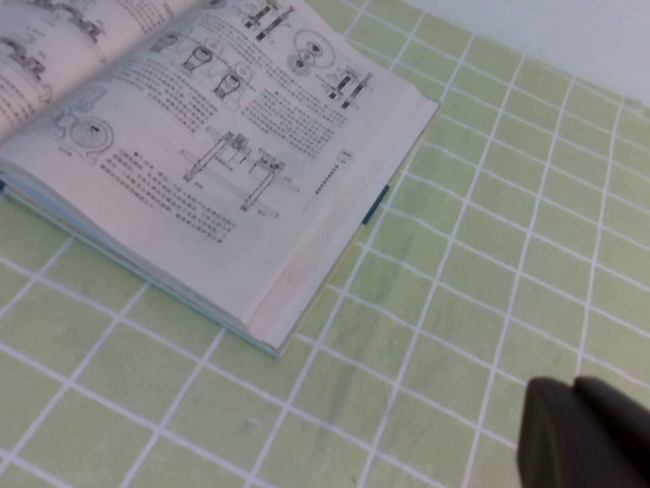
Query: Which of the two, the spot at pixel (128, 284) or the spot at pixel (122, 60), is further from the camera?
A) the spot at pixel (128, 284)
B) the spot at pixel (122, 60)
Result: B
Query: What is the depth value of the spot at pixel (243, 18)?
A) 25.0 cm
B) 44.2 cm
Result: B
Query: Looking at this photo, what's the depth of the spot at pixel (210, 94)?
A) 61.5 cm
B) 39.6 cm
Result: B
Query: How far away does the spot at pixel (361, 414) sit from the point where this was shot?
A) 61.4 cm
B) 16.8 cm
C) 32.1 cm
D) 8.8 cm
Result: C
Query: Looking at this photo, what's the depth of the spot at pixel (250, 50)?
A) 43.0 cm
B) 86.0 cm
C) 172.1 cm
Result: A
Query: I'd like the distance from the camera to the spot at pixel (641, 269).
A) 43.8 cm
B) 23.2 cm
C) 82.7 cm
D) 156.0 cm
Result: A
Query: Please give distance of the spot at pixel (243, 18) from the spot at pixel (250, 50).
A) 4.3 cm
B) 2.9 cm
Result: B
